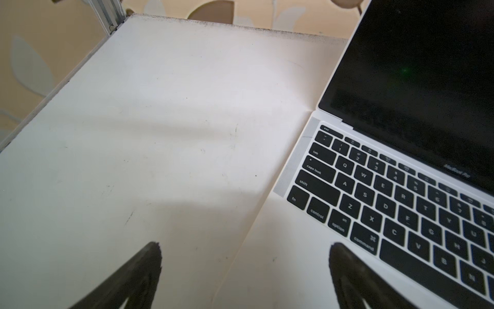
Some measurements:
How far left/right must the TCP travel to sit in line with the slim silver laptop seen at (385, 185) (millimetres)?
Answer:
Right: 133 mm
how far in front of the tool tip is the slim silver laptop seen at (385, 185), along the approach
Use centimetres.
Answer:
About 7.2 cm
